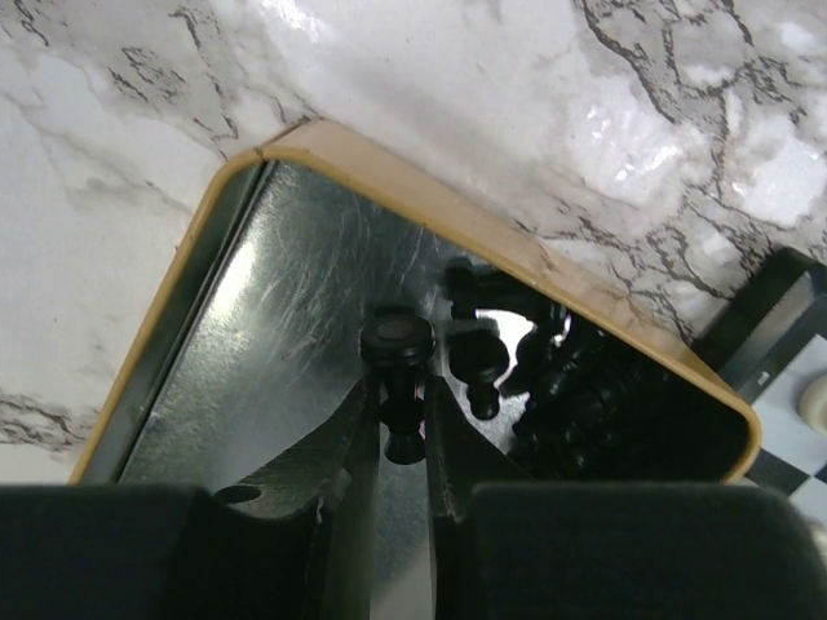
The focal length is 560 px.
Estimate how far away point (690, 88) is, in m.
0.131
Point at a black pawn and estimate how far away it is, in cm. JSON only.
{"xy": [476, 349], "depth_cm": 14.7}
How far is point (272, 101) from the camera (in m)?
0.127
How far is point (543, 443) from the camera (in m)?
0.155
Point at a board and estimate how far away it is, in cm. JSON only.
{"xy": [800, 328], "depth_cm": 13.8}
